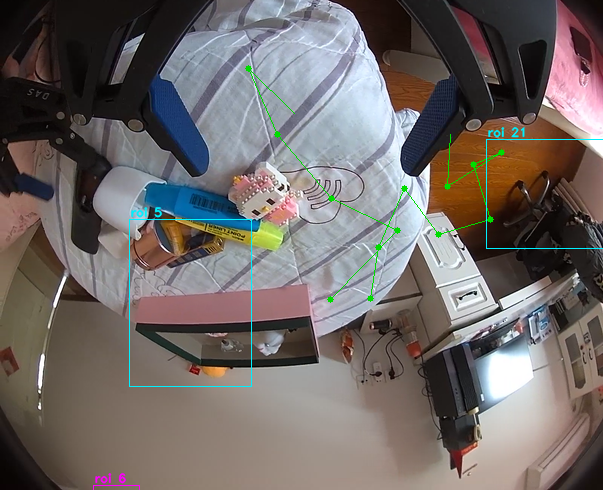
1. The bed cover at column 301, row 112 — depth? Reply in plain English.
The camera is 138 millimetres from the bed cover at column 301, row 112.
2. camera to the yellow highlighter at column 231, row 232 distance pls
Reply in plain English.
That's 199 millimetres.
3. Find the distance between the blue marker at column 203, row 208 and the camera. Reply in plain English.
The depth is 169 millimetres.
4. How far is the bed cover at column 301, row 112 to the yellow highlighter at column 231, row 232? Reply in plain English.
They're about 118 millimetres apart.
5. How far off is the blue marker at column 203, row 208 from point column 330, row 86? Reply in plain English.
131 millimetres or so.
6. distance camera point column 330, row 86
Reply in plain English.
131 millimetres.
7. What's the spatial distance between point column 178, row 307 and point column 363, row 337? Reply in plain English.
~1259 millimetres
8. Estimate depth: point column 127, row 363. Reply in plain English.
Maybe 1226 millimetres.
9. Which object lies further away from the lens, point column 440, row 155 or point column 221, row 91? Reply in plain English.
Point column 440, row 155 is further.
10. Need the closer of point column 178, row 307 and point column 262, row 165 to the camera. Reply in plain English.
point column 262, row 165
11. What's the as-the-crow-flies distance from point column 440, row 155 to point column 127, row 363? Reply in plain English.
Estimated: 2482 millimetres.
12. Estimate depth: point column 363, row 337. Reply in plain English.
Its depth is about 1315 millimetres.
